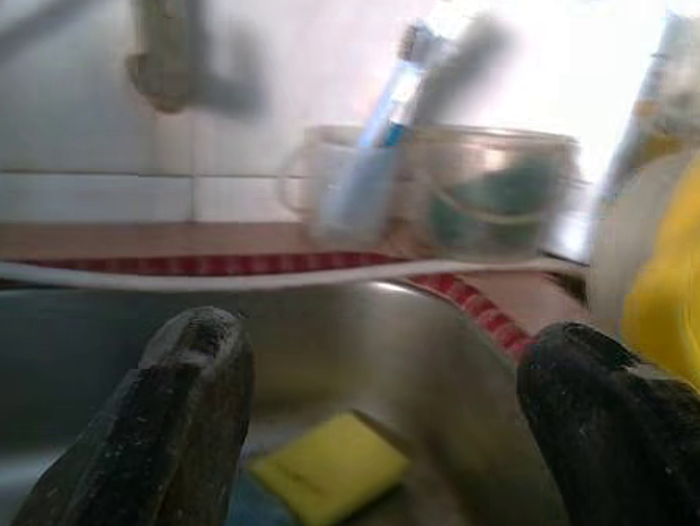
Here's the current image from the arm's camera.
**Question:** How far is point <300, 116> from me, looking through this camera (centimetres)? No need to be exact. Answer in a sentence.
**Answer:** Measured from the camera, point <300, 116> is 48 centimeters away.

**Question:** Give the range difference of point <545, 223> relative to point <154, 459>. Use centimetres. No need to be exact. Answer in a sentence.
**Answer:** Relative to the camera, point <545, 223> is deeper than point <154, 459> by 41 centimeters.

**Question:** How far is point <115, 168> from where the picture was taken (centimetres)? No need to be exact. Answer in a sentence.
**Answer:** The distance from the camera to point <115, 168> is 45 centimeters.

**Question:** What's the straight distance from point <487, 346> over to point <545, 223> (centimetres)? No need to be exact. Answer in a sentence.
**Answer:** The segment joining point <487, 346> and point <545, 223> has a length of 12 centimeters.

